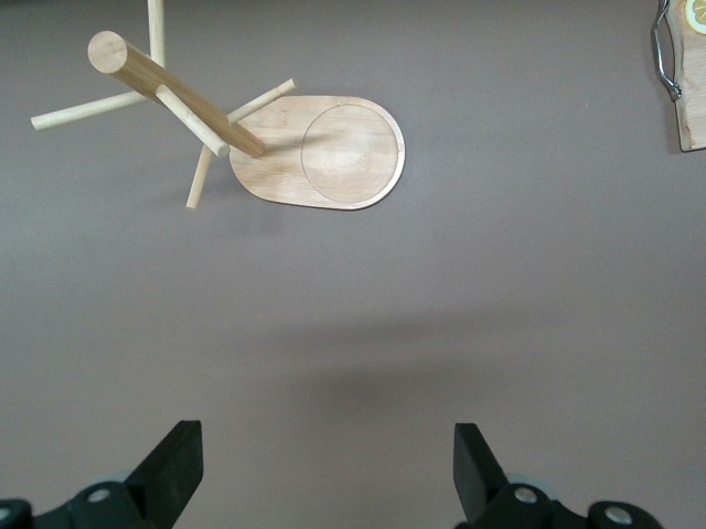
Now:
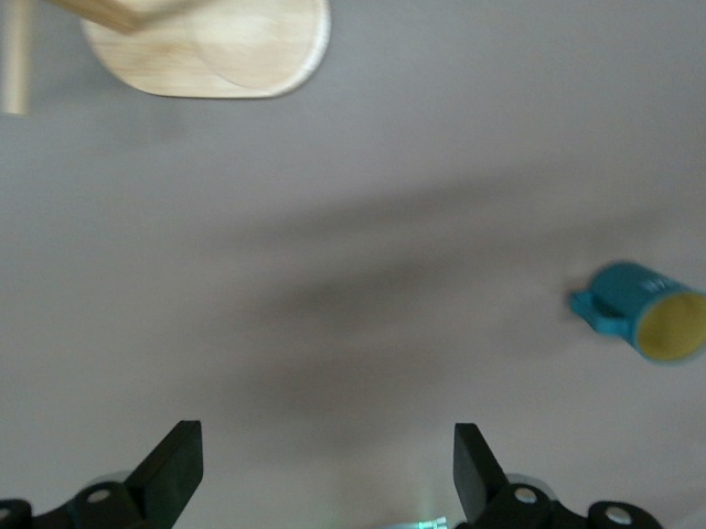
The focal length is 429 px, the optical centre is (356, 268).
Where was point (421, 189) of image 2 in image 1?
[466, 292]
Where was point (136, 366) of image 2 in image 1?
[201, 418]
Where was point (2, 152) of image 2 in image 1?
[146, 230]
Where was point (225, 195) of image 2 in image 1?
[305, 280]
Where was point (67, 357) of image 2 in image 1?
[147, 401]
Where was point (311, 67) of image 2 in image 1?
[386, 191]
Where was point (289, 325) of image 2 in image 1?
[340, 398]
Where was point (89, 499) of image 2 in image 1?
on the gripper
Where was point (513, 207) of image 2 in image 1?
[544, 316]
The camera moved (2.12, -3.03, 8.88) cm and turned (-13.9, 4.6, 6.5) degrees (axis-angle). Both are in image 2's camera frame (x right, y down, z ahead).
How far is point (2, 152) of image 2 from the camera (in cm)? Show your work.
In image 1: (146, 230)
Lens distortion: small
With the camera's turn undone = (146, 230) rotated by (13.9, -4.6, -6.5) degrees = (81, 146)
Disparity in x = 81 - 2 = 79 px
Pixels from centre = 81 - 356 = -275 px
Depth = (focal length * move right - pixels from centre * move ahead) / disparity = (429 * 2.12 - (-275) * 8.88) / 79 = (909.48 - (-2442)) / 79 = 3351.48 / 79 = 42.4 cm
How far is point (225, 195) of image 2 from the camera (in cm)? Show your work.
In image 1: (305, 280)
Lens distortion: small
With the camera's turn undone = (305, 280) rotated by (13.9, -4.6, -6.5) degrees = (264, 182)
Disparity in x = 264 - 225 = 39 px
Pixels from centre = 264 - 356 = -92 px
Depth = (focal length * move right - pixels from centre * move ahead) / disparity = (429 * 2.12 - (-92) * 8.88) / 39 = (909.48 - (-816.96)) / 39 = 1726.44 / 39 = 44.3 cm
